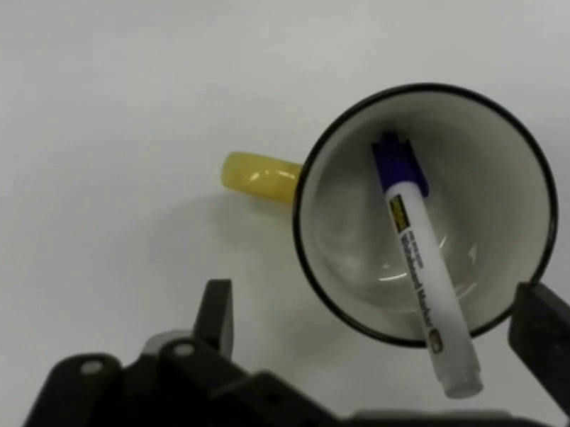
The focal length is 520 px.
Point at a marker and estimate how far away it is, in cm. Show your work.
Location: (422, 257)
Opposite edges: (408, 270), (444, 260)
Size in pixels = sqrt((444 - 408)^2 + (270 - 260)^2) = 37 px
Real size: about 1.4 cm
Distance = focal length * real size / size in pixels = 520 * 1.4 / 37 = 19.7 cm
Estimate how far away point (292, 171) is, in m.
0.20
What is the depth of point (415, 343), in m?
0.19
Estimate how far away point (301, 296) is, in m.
0.28
